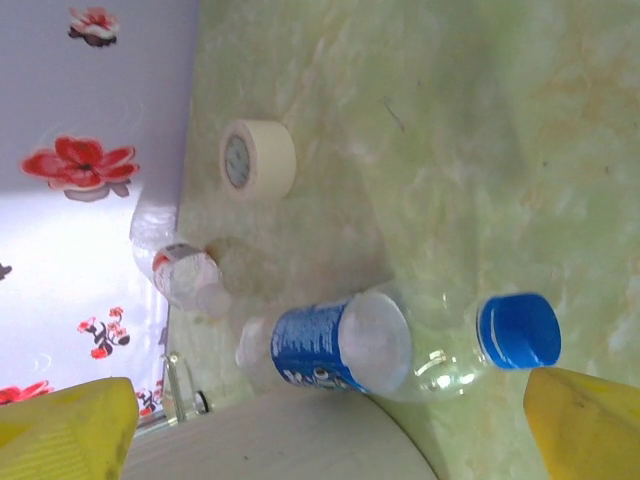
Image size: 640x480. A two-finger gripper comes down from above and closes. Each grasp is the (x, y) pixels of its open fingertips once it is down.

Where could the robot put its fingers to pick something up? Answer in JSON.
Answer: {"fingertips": [[265, 108], [270, 212]]}

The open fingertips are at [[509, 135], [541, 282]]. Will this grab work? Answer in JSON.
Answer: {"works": false, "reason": "finger_hits_object"}

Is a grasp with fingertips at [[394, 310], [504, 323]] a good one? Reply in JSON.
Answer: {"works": false, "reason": "finger_hits_object"}

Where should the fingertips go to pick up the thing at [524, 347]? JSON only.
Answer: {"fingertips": [[520, 244], [539, 387]]}

